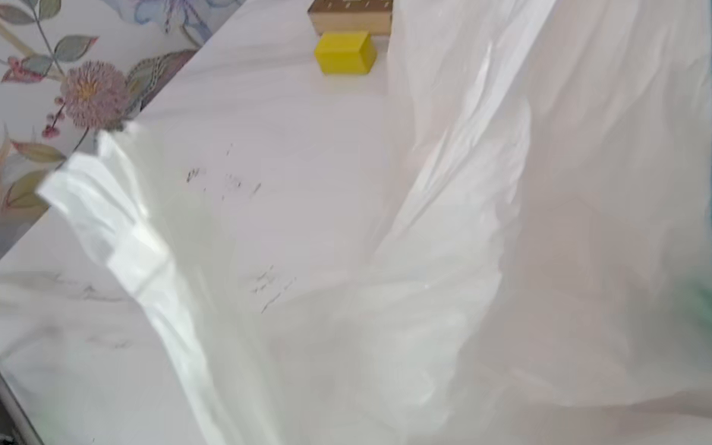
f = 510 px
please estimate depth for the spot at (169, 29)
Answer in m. ~0.748 m
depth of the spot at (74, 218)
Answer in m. ~0.102 m
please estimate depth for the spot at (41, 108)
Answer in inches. ~26.0 in
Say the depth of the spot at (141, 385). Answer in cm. ~43.4 cm
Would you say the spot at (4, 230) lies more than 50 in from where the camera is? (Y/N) N
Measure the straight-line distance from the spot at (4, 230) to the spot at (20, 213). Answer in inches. ~1.1 in
